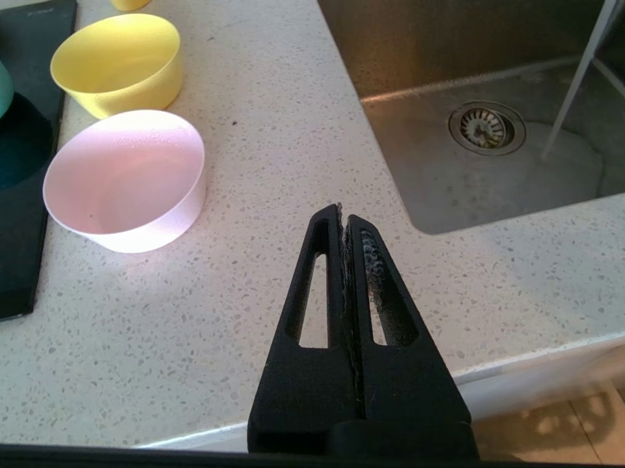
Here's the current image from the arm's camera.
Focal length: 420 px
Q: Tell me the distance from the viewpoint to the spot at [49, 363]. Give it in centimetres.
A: roughly 28 centimetres
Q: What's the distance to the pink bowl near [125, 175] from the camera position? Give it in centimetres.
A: roughly 37 centimetres
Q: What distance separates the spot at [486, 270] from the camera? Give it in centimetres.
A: roughly 31 centimetres
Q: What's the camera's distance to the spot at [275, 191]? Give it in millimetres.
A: roughly 363 millimetres
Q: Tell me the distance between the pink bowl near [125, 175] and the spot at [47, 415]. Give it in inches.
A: roughly 8 inches
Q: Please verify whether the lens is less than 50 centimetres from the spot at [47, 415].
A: yes
